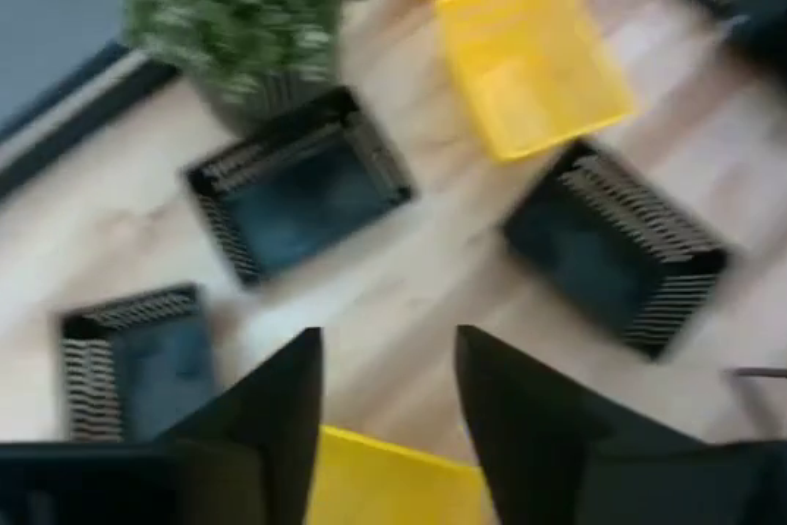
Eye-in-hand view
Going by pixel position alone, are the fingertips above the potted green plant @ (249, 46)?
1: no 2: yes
1
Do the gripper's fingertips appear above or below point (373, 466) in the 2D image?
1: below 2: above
2
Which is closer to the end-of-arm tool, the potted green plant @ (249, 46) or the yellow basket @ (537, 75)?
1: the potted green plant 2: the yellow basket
1
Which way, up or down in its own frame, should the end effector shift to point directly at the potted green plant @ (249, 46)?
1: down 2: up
2
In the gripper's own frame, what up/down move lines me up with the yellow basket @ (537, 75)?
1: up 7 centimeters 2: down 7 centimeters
1
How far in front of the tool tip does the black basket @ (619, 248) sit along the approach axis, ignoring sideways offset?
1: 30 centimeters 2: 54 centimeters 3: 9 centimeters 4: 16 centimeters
1
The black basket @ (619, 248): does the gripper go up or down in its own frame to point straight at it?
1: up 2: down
2
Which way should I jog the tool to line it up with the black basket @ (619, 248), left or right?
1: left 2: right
2
